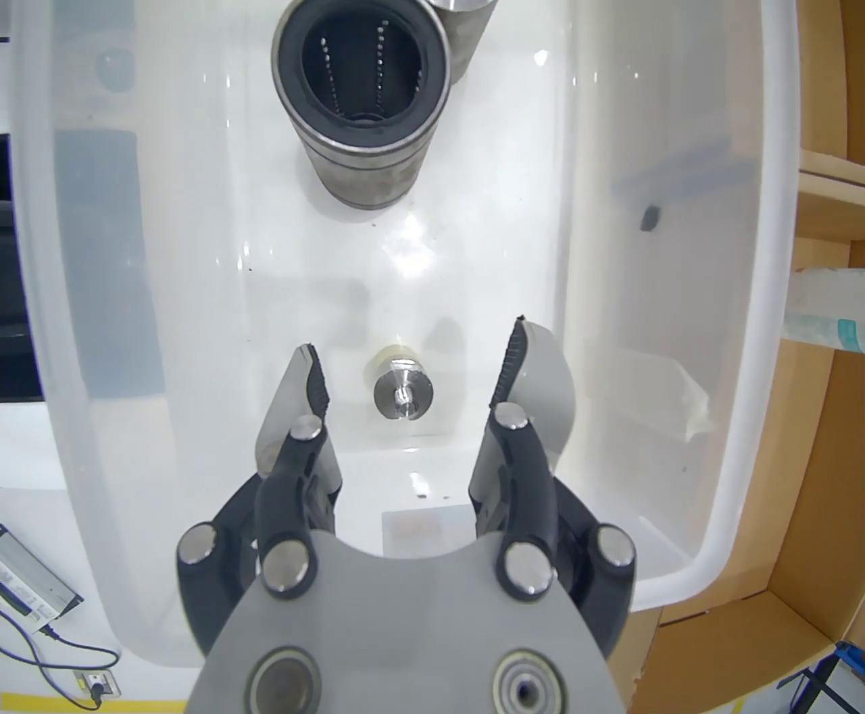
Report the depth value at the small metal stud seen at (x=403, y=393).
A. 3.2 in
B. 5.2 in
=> B
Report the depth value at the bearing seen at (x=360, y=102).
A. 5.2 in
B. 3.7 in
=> A
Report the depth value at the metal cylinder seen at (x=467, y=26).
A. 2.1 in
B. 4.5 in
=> B
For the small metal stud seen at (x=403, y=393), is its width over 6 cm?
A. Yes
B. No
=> B
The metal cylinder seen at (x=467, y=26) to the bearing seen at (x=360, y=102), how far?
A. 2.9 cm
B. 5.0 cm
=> B
